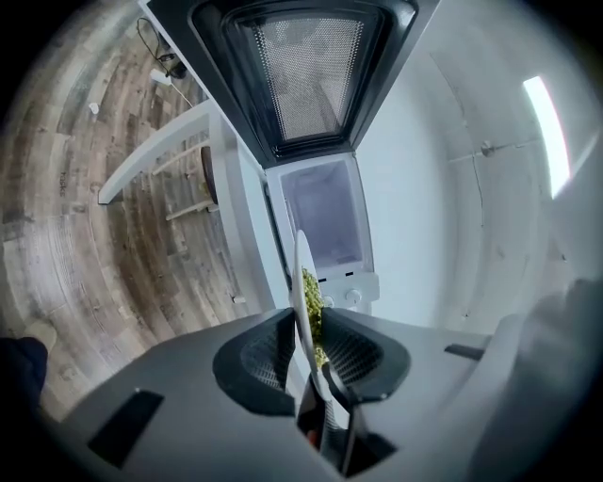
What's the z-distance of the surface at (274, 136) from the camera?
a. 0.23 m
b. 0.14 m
a
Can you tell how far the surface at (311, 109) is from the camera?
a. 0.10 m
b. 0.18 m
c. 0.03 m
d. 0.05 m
b
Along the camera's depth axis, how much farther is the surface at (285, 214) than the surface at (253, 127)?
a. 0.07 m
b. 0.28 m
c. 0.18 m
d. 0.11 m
c
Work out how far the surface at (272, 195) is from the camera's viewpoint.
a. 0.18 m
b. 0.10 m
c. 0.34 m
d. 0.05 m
c
